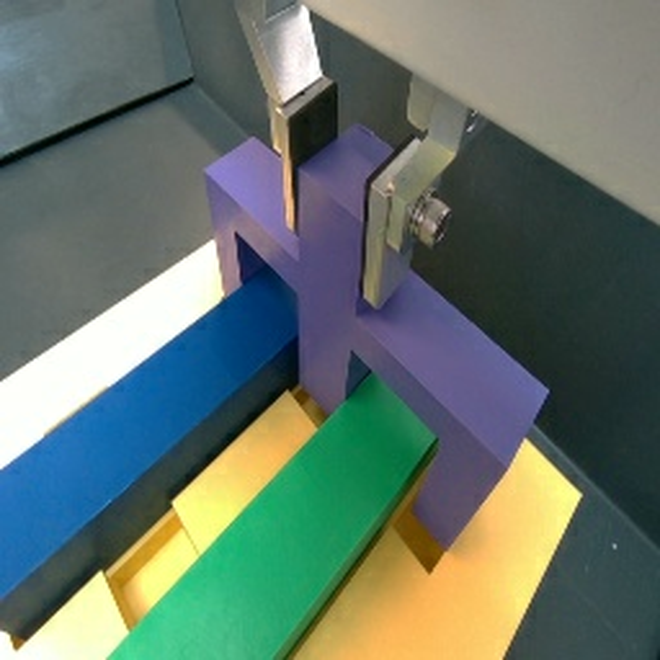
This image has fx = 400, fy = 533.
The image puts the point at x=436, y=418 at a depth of 14 centimetres.
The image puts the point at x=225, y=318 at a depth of 20 centimetres.
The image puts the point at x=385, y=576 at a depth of 17 centimetres.
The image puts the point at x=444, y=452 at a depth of 14 centimetres.
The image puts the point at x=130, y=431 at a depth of 17 centimetres.
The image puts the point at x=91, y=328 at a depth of 22 centimetres.
